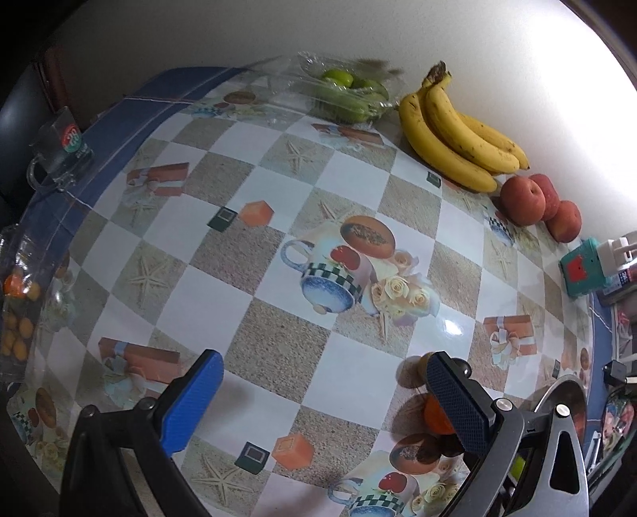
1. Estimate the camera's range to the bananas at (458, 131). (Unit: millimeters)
About 222 millimeters from the camera.
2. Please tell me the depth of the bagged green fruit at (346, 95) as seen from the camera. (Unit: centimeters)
Somewhere near 24.1 centimeters.
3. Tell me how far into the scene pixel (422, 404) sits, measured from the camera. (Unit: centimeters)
Pixel (422, 404) sits about 17.5 centimeters away.
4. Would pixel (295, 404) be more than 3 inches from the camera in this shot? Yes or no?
yes
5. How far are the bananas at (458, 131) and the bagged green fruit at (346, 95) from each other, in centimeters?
Looks like 14.5 centimeters.
